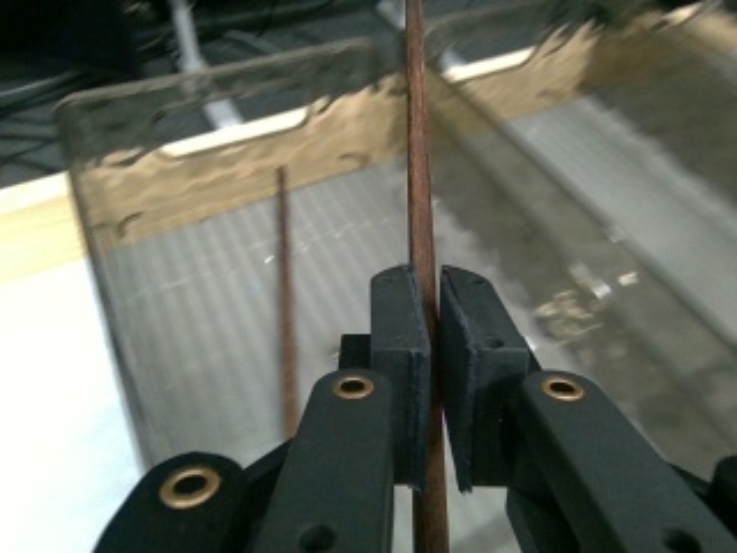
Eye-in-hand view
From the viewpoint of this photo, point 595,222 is 8 inches away.
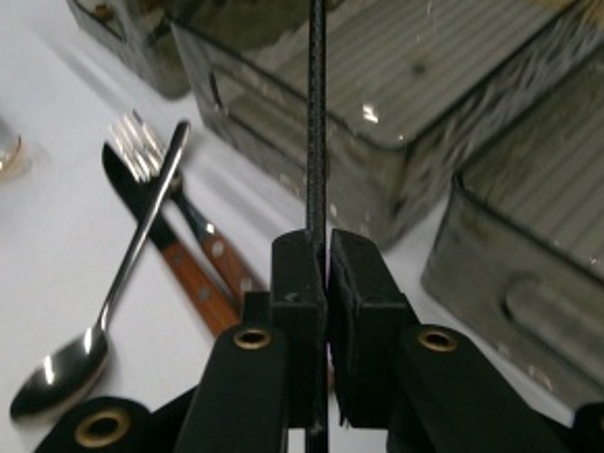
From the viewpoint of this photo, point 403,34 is 13 inches away.
